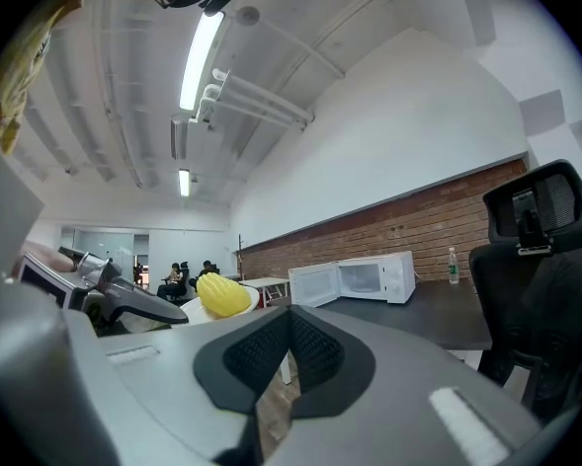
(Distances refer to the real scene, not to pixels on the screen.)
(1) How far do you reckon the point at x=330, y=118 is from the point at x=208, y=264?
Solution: 414 centimetres.
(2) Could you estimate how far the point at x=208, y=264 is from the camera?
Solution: 373 centimetres.
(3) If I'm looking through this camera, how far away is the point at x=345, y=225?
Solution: 148 centimetres.
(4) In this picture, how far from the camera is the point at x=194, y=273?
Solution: 384 centimetres.
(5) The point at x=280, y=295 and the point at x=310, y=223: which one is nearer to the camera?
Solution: The point at x=310, y=223.
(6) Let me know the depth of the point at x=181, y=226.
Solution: 393 centimetres.
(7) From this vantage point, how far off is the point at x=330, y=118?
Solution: 145 centimetres.
